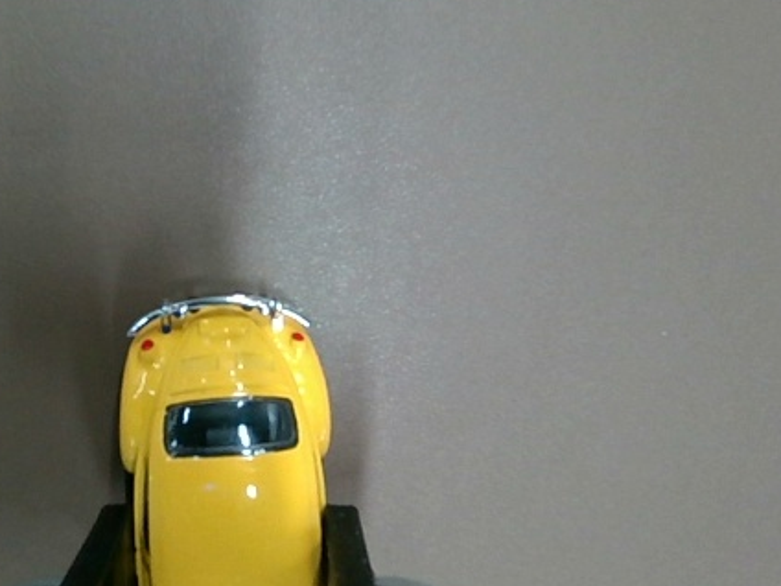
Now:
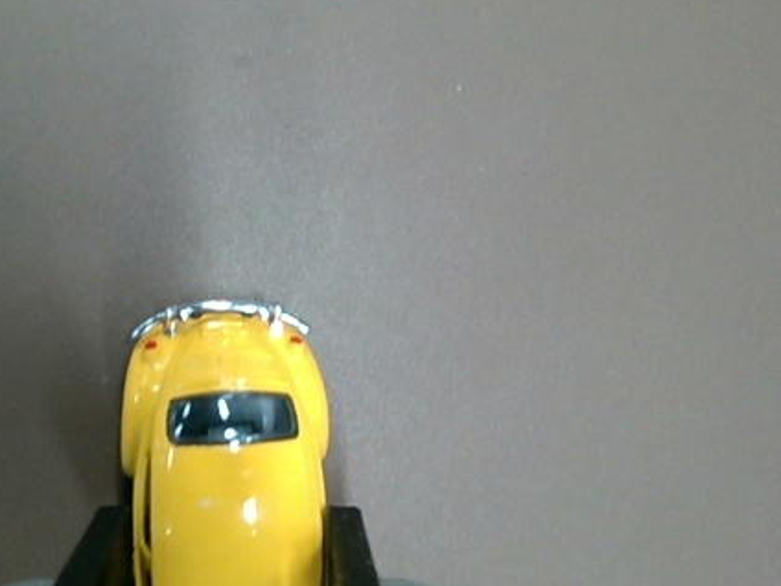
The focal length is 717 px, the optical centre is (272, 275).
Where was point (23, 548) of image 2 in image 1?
[123, 177]
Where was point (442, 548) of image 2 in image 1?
[552, 257]
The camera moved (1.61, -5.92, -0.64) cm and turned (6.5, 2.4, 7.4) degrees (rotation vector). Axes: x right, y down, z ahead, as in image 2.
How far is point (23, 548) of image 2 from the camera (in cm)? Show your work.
Match in image 1: (123, 177)
Lens distortion: small
Corrected for the turn = (123, 177) rotated by (-6.5, -2.4, -7.4) degrees = (86, 280)
Shift in y = 280 - 548 = -268 px
Pixels from centre = 280 - 275 = 5 px
Depth = (focal length · move down - pixels from centre · move ahead) / shift = (717 · (-5.92) - 5 · (-0.64)) / (-268) = (-4244.64 - (-3.2)) / (-268) = -4241.44 / (-268) = 15.8 cm
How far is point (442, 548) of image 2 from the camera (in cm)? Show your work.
Match in image 1: (552, 257)
Lens distortion: small
Corrected for the turn = (552, 257) rotated by (-6.5, -2.4, -7.4) degrees = (519, 304)
Shift in y = 304 - 548 = -244 px
Pixels from centre = 304 - 275 = 29 px
Depth = (focal length · move down - pixels from centre · move ahead) / shift = (717 · (-5.92) - 29 · (-0.64)) / (-244) = (-4244.64 - (-18.56)) / (-244) = -4226.08 / (-244) = 17.3 cm
